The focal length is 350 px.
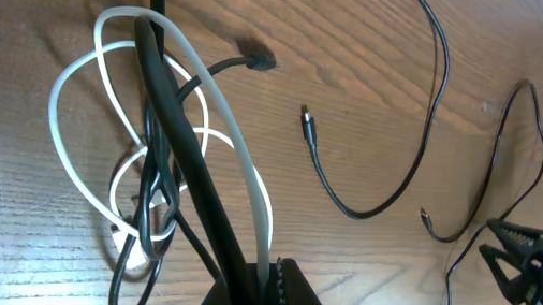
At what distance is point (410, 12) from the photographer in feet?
1.118

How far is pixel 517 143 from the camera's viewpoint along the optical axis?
1.910 feet

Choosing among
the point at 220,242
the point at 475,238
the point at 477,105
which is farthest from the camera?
the point at 475,238

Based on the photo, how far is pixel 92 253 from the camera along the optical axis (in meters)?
0.207

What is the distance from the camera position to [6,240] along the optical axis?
179 mm

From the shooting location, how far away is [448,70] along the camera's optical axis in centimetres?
40.5

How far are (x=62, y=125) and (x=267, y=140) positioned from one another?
0.455ft

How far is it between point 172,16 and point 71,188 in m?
0.116

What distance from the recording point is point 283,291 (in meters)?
0.075

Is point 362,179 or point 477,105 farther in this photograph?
point 477,105

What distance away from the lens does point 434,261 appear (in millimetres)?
486

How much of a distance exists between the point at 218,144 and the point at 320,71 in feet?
0.350

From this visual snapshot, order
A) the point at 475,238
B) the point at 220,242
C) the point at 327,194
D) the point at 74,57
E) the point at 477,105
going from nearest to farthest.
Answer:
the point at 220,242 → the point at 74,57 → the point at 327,194 → the point at 477,105 → the point at 475,238

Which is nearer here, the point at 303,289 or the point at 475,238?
the point at 303,289

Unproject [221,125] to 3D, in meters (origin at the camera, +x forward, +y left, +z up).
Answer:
(0.241, 0.035, 0.019)

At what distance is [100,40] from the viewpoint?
18.7cm

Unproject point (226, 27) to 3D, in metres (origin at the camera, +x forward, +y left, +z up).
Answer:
(0.229, 0.030, 0.082)

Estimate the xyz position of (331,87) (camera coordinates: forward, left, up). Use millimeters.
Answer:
(298, -50, 55)

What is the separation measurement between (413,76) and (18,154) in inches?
13.67

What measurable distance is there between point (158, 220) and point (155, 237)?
0.011m

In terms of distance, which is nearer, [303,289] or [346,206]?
[303,289]

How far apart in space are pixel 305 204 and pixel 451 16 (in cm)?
26.8

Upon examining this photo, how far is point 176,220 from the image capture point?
0.772 ft
